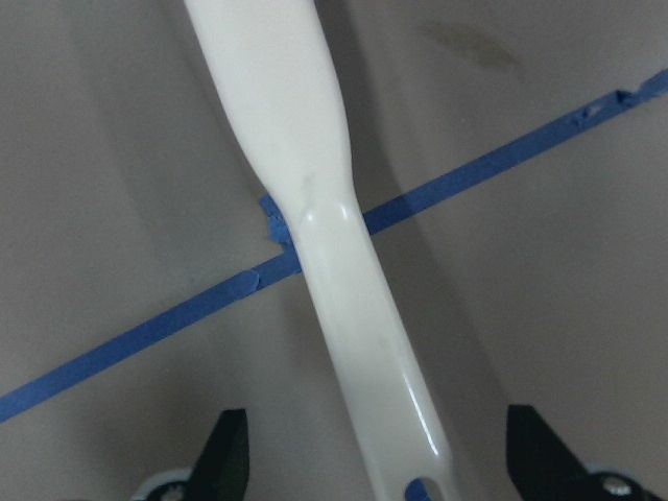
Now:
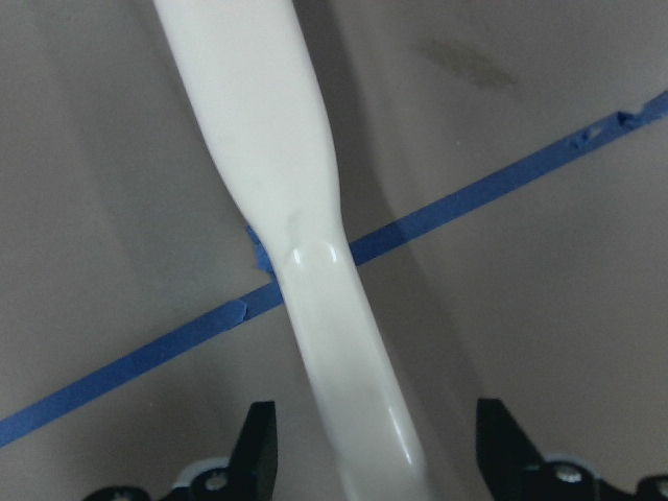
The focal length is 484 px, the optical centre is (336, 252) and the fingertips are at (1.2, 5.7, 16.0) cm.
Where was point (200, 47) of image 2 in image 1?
[223, 23]
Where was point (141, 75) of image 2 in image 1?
[161, 57]
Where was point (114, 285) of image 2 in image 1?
[131, 255]
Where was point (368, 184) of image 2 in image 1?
[377, 159]
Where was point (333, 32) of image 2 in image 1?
[344, 15]
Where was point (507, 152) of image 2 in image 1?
[510, 129]
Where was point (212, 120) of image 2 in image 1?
[230, 87]
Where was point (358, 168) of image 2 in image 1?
[367, 143]
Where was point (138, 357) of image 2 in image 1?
[154, 325]
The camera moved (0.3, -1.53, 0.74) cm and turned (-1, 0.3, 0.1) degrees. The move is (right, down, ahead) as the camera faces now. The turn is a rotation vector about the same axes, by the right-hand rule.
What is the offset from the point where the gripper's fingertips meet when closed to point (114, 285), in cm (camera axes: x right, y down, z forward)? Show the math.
In image 1: (131, 255)
Lens distortion: small
Corrected for the turn = (131, 255) rotated by (1, -0.3, -0.1) degrees = (128, 247)
Parallax in y = 247 - 285 = -38 px
Pixels from centre = 247 - 252 = -5 px
Depth = (focal length * move down - pixels from centre * move ahead) / parallax = (484 * (-1.53) - (-5) * 0.74) / (-38) = (-740.52 - (-3.7)) / (-38) = -736.82 / (-38) = 19.4 cm
Right of the camera = (x - centre x) * depth / focal length = (114 - 336) * 19.4 / 484 = -8.9 cm
Down from the camera = (y - centre y) * depth / focal length = (285 - 252) * 19.4 / 484 = 1.3 cm
From the fingertips = (right, down, depth) - fingertips = (-8.9, 1.3, 19.4) - (1.2, 5.7, 16.0) = (-10.1, -4.4, 3.4) cm
Between the fingers? no
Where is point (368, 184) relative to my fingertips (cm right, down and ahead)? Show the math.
In image 1: (377, 159)
Lens distortion: small
Corrected for the turn = (377, 159) rotated by (1, -0.3, -0.1) degrees = (374, 150)
Parallax in y = 150 - 184 = -34 px
Pixels from centre = 150 - 252 = -102 px
Depth = (focal length * move down - pixels from centre * move ahead) / parallax = (484 * (-1.53) - (-102) * 0.74) / (-34) = (-740.52 - (-75.48)) / (-34) = -665.04 / (-34) = 19.6 cm
Right of the camera = (x - centre x) * depth / focal length = (368 - 336) * 19.6 / 484 = 1.3 cm
Down from the camera = (y - centre y) * depth / focal length = (184 - 252) * 19.6 / 484 = -2.8 cm
From the fingertips = (right, down, depth) - fingertips = (1.3, -2.8, 19.6) - (1.2, 5.7, 16.0) = (0.1, -8.5, 3.6) cm
Between the fingers? no
